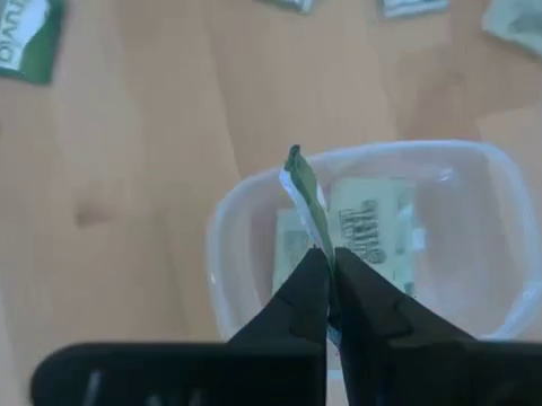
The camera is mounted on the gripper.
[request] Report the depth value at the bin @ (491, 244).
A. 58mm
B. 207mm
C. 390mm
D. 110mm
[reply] B
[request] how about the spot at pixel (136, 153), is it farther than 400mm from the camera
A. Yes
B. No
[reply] B
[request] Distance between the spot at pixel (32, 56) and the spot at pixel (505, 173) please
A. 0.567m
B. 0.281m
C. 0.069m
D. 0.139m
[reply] B
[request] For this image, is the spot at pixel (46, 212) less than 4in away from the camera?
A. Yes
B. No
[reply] B
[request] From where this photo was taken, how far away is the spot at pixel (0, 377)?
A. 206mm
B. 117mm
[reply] A
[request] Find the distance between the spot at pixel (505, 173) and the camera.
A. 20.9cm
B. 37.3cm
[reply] A
